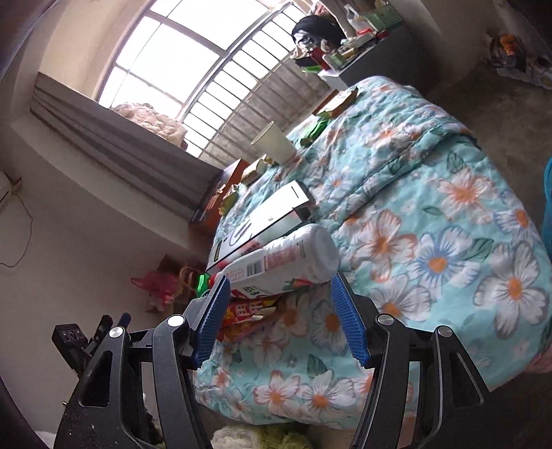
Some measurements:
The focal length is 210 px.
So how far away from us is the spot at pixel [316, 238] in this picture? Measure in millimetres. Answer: 206 millimetres
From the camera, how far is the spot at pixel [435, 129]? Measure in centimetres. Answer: 17.7 centimetres
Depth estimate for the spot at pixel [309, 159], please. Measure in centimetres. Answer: 37.6 centimetres
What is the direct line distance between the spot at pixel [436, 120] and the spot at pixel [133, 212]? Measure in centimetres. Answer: 149.5 centimetres
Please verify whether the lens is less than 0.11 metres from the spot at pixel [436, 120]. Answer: No
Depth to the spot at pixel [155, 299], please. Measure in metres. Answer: 1.252 metres
